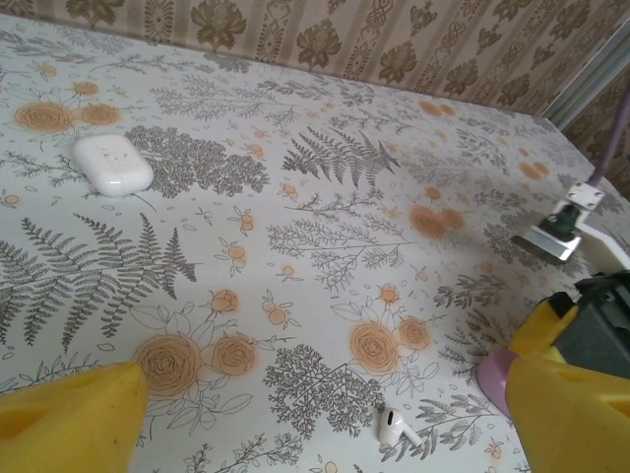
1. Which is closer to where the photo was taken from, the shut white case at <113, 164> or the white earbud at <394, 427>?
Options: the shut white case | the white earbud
the white earbud
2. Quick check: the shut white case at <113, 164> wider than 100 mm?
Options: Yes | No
No
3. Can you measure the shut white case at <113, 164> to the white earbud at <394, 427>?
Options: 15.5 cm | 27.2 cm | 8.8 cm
27.2 cm
